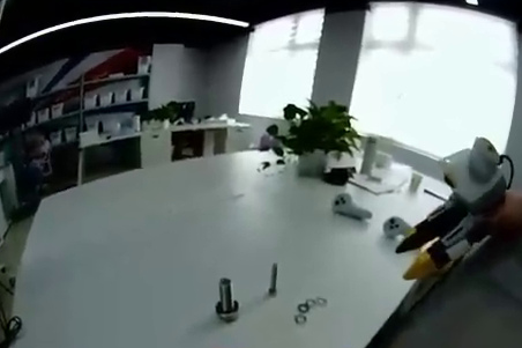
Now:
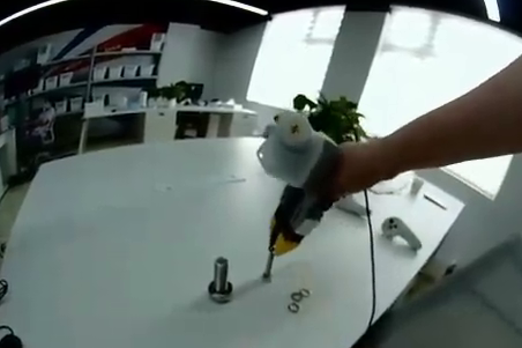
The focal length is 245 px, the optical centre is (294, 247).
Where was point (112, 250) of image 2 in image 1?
[119, 278]
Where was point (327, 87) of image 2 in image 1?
[316, 92]
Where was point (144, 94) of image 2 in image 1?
[137, 117]
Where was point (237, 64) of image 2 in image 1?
[225, 78]
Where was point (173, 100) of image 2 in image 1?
[166, 120]
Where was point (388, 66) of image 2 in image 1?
[374, 64]
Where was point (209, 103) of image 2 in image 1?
[202, 120]
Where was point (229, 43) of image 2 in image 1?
[214, 58]
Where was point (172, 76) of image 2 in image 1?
[163, 97]
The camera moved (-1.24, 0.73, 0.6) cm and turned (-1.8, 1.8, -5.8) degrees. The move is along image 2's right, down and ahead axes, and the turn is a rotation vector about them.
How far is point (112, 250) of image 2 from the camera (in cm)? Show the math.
In image 1: (119, 278)
Lens distortion: too large to triangulate
Estimated depth ≈ 36.3 cm
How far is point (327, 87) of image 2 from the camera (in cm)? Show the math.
In image 1: (316, 92)
Lens distortion: too large to triangulate
Estimated depth ≈ 263.0 cm
